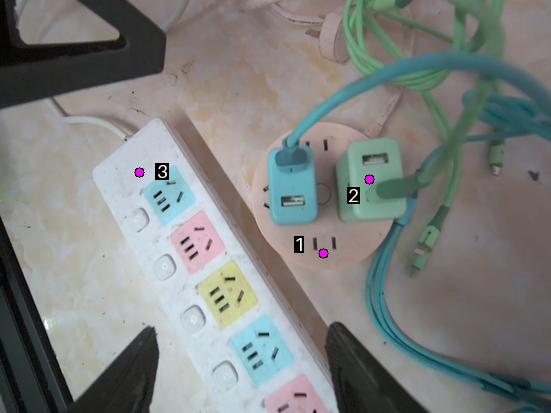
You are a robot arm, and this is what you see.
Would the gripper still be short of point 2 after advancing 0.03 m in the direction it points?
Yes
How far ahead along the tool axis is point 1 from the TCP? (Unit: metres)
0.071
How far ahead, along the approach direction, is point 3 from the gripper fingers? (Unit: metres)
0.124
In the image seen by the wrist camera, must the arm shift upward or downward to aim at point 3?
up
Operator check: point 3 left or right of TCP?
left
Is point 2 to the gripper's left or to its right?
right
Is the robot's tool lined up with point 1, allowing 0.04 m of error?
No
